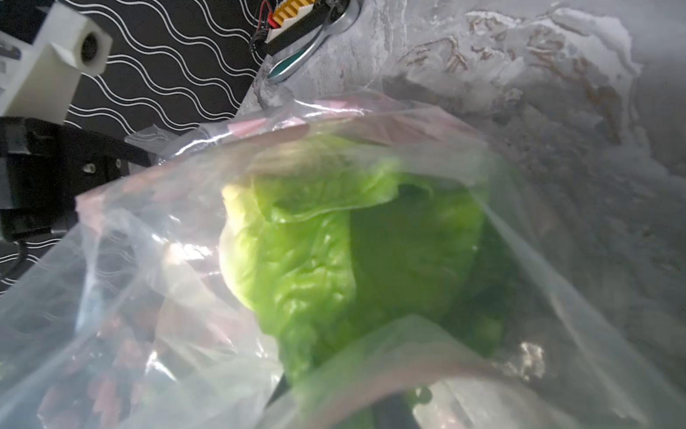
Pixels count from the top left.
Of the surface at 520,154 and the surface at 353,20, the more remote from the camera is the surface at 353,20.
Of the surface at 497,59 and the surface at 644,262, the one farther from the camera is the surface at 497,59.
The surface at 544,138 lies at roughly 0.148 meters from the camera.
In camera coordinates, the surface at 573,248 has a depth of 0.128 meters.
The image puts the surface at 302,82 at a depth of 0.334 meters.
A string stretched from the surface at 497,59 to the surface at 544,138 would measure 0.058 meters.
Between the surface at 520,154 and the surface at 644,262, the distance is 0.065 meters.
